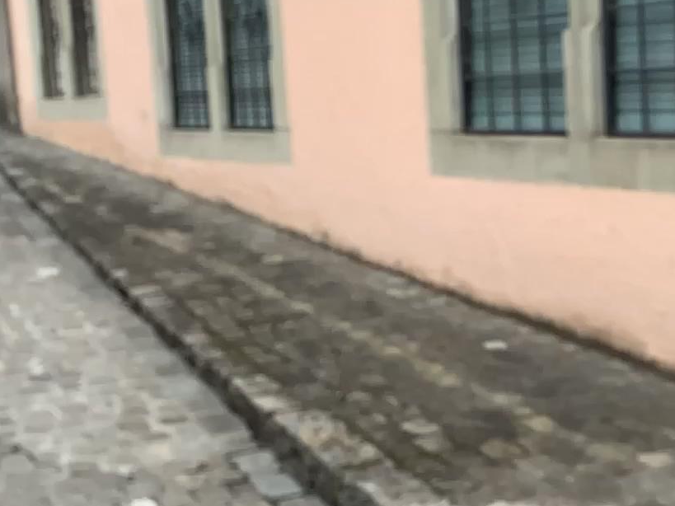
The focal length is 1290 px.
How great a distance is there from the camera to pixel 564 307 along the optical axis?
4.15 m

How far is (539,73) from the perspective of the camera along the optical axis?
421 centimetres

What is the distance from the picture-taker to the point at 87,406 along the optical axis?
12.4ft

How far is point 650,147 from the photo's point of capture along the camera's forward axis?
378cm

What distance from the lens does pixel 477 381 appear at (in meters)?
3.73

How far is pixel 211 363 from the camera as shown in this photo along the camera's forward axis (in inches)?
158

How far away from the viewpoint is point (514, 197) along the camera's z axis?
431cm

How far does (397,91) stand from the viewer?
4.83 meters
